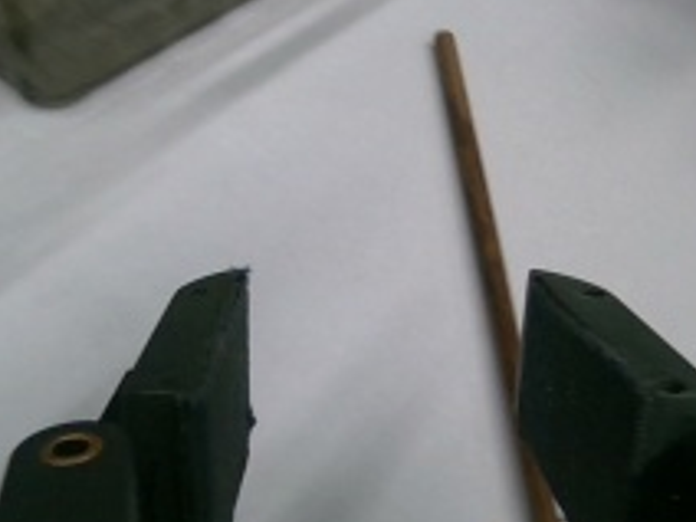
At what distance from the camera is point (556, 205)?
0.21m

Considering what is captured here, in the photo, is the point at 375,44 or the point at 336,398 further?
the point at 375,44

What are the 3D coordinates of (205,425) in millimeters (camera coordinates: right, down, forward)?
(-15, 17, 73)

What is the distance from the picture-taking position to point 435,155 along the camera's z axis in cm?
21.3

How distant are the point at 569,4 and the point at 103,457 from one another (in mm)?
263

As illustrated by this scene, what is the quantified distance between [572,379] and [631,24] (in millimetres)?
231

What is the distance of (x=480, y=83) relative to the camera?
0.780ft

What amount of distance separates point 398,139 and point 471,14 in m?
0.07

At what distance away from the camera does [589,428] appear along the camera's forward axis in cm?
8.1

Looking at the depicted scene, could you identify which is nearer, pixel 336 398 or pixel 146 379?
pixel 146 379

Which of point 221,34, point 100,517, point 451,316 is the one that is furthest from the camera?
point 221,34

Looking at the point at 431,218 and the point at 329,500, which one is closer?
the point at 329,500

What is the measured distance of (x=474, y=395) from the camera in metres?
0.17

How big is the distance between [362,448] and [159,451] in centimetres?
8.8

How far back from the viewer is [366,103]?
22.2 centimetres

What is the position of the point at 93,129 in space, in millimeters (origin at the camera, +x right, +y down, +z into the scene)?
(-70, -36, 196)

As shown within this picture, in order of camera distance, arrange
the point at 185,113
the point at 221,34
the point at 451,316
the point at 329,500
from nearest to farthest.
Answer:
the point at 329,500 → the point at 451,316 → the point at 185,113 → the point at 221,34

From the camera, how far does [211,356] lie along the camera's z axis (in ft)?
0.26

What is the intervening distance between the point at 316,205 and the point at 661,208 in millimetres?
105

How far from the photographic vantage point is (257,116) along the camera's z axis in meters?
0.21

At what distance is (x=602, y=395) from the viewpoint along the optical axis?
0.08 meters

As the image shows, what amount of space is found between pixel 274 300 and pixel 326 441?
0.04 metres

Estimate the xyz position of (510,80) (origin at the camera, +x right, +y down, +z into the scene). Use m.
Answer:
(0.054, -0.060, 0.242)
